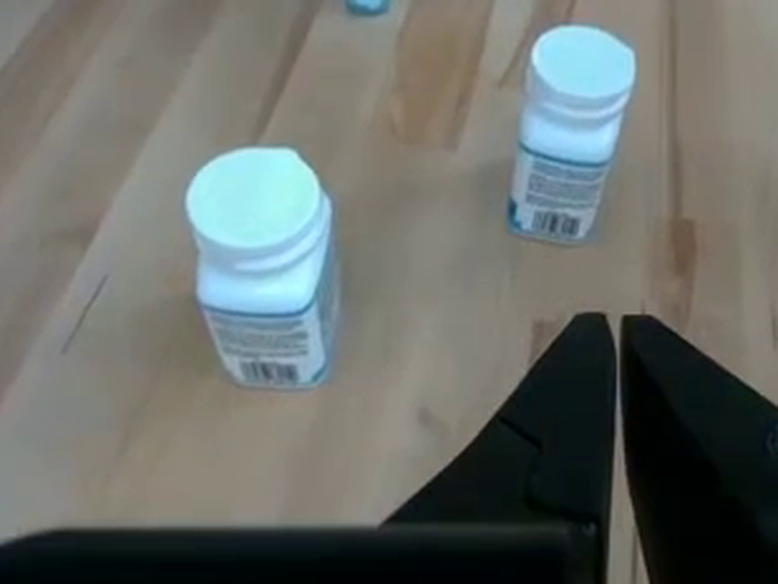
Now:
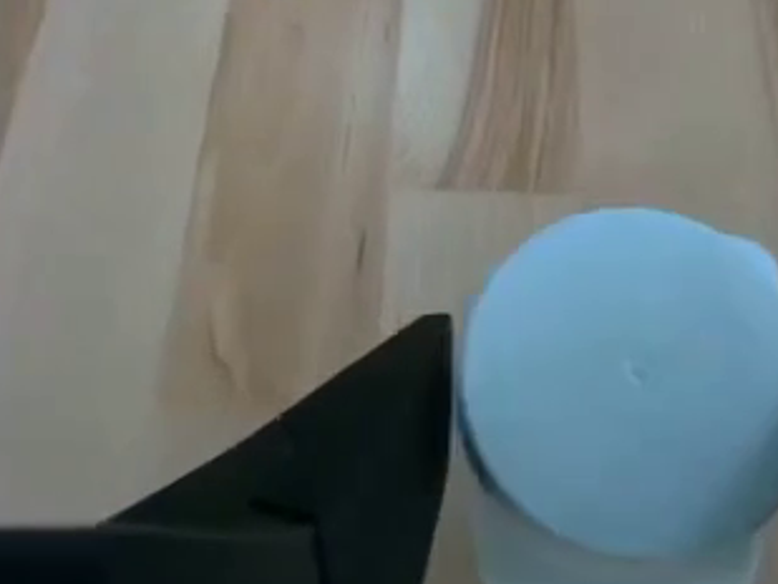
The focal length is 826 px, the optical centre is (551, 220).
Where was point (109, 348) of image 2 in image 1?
[346, 117]
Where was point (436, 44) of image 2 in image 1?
[504, 32]
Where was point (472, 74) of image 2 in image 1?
[518, 46]
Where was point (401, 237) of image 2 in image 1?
[477, 100]
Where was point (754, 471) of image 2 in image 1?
moved
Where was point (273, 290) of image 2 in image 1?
[418, 109]
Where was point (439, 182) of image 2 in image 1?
[497, 83]
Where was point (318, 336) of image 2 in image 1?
[435, 127]
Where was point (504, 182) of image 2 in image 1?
hidden
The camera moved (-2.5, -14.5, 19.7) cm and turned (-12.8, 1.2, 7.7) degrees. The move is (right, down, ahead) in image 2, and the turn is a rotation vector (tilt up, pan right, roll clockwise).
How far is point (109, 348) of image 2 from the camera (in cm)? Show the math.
In image 1: (346, 117)
Lens distortion: small
Corrected for the turn = (346, 117) rotated by (12.8, -1.2, -7.7) degrees = (291, -48)
Parallax in y = -48 - 348 = -396 px
Pixels from centre = -48 - 220 = -268 px
Depth = (focal length * move down - pixels from centre * move ahead) / parallax = (826 * (-14.5) - (-268) * 19.7) / (-396) = (-11977 - (-5279.6)) / (-396) = -6697.4 / (-396) = 16.9 cm
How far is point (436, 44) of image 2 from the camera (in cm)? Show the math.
In image 1: (504, 32)
Lens distortion: small
Corrected for the turn = (504, 32) rotated by (12.8, -1.2, -7.7) degrees = (442, -166)
Parallax in y = -166 - 44 = -210 px
Pixels from centre = -166 - 220 = -386 px
Depth = (focal length * move down - pixels from centre * move ahead) / parallax = (826 * (-14.5) - (-386) * 19.7) / (-210) = (-11977 - (-7604.2)) / (-210) = -4372.8 / (-210) = 20.8 cm
